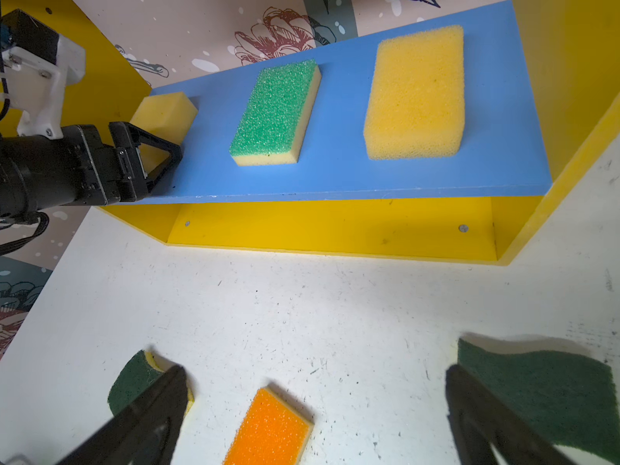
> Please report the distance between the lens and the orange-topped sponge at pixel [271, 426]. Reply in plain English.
I'd say 10.9 inches.
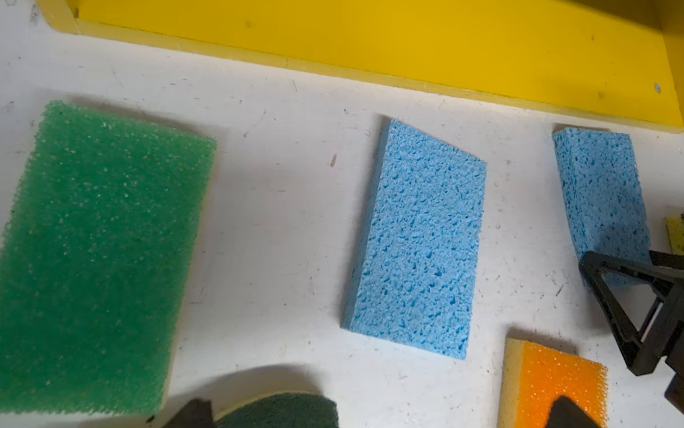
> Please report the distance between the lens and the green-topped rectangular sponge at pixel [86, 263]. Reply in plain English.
I'd say 6.6 inches.
